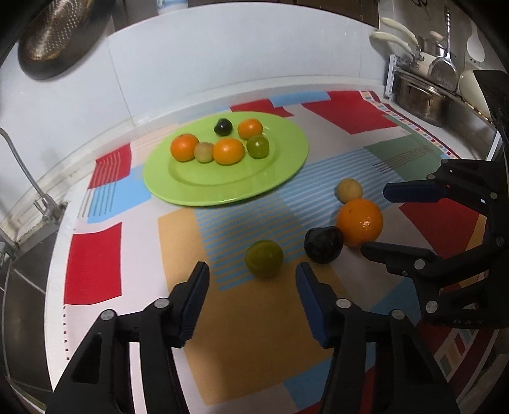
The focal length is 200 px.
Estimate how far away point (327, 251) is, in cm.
12.9
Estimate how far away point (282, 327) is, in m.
0.12
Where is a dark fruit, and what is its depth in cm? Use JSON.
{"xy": [322, 242], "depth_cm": 13.1}
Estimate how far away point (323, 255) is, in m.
0.13
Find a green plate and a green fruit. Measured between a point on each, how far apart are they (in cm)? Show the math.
Green plate: at (191, 183), depth ≈ 21.3 cm
Green fruit: at (264, 258), depth ≈ 12.9 cm
Difference in the image plane ≈ 10.1 cm
Depth difference = 21.3 - 12.9 = 8.4 cm
Total distance = √(difference in the image plane² + depth difference²) = √(10.1² + 8.4²) = 13.1 cm
